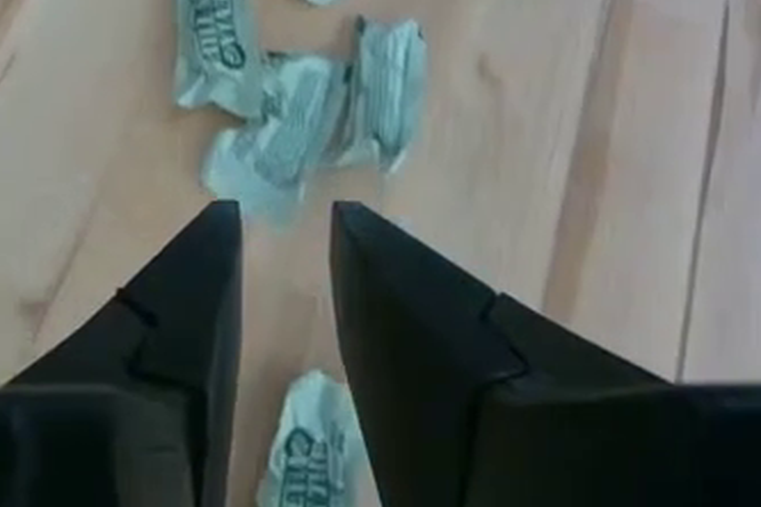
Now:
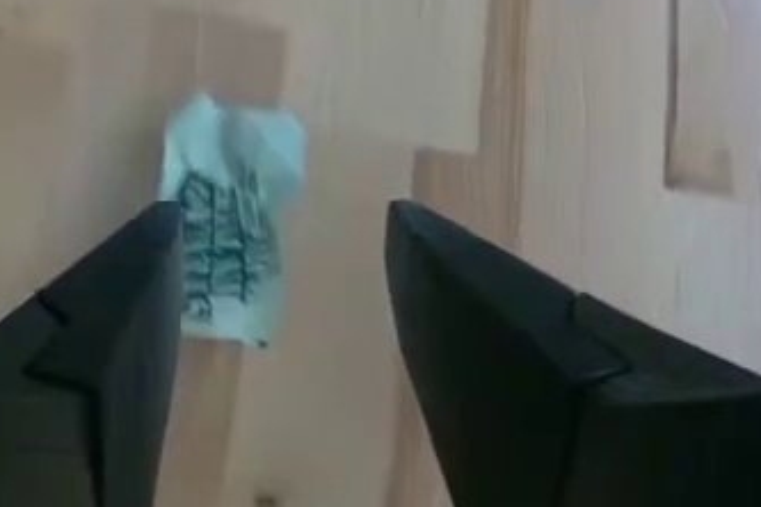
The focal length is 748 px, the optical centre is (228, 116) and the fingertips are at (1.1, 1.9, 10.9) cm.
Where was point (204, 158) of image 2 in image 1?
[308, 419]
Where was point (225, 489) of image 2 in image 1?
out of view
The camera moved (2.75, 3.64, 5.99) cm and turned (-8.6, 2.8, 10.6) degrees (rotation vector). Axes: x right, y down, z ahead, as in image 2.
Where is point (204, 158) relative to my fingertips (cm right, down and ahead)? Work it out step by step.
Same point in image 1: (308, 419)
Lens distortion: small
Corrected for the turn = (308, 419) rotated by (8.6, -2.8, -10.6) degrees = (310, 279)
Shift in y = 279 - 158 = 121 px
Pixels from centre = 279 - 116 = 163 px
Depth = (focal length * move down - pixels from centre * move ahead) / shift = (748 * 3.64 - 163 * 5.99) / 121 = (2722.72 - 976.37) / 121 = 1746.35 / 121 = 14.4 cm
Right of the camera = (x - centre x) * depth / focal length = (204 - 228) * 14.4 / 748 = -0.5 cm
Down from the camera = (y - centre y) * depth / focal length = (158 - 116) * 14.4 / 748 = 0.8 cm
From the fingertips = (right, down, depth) - fingertips = (-0.5, 0.8, 14.4) - (1.1, 1.9, 10.9) = (-1.6, -1.1, 3.5) cm
Would closing now pinch that exact spot? no
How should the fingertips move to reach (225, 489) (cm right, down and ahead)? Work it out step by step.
Same point in image 1: out of view, so can't triangulate
Depth by eye ≈ 13.8 cm
Right of the camera = (x - centre x) * depth / focal length = (225 - 228) * 13.8 / 748 = -0.1 cm
Down from the camera = (y - centre y) * depth / focal length = (489 - 116) * 13.8 / 748 = 6.9 cm
From the fingertips = (right, down, depth) - fingertips = (-0.1, 6.9, 13.8) - (1.1, 1.9, 10.9) = (-1.2, 5.0, 2.9) cm
Would closing now pinch that exact spot? no
